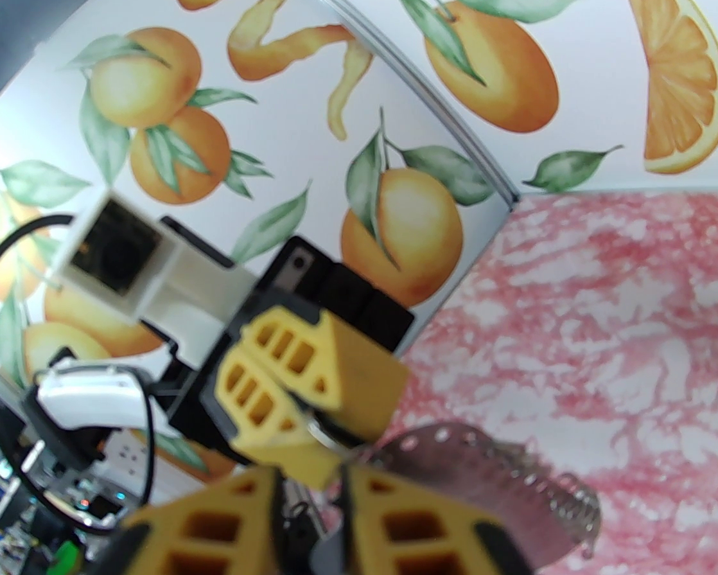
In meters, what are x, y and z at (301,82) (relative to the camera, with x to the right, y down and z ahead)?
(-0.101, -0.386, 0.737)

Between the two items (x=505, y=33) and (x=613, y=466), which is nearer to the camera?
(x=613, y=466)

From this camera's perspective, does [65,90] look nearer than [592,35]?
No

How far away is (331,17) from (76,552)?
132.56 inches

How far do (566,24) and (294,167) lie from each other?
1.759 ft

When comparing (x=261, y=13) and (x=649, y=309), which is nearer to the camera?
(x=649, y=309)

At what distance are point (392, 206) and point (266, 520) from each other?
79.8 cm

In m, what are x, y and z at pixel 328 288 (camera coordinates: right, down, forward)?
(-0.013, 0.000, 0.182)

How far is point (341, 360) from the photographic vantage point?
0.113 meters

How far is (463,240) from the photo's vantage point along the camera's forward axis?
898mm

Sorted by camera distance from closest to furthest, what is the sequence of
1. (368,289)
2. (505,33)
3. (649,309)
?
1. (368,289)
2. (649,309)
3. (505,33)

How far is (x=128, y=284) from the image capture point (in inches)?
5.56

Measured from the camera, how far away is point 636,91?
0.441m

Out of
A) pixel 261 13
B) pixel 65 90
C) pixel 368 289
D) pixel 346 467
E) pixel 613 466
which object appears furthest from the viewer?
pixel 261 13

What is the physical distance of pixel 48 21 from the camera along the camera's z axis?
178.4cm

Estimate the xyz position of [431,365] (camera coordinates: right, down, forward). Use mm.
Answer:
(122, 128, 697)

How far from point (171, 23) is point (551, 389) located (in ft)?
2.844

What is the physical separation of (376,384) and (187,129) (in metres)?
0.711

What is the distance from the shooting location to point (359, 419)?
0.337ft

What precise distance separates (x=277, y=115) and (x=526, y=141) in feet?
1.545

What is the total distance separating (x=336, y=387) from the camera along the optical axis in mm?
105

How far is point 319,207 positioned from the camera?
78.5 cm

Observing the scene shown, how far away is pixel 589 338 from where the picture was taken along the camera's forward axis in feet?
1.560
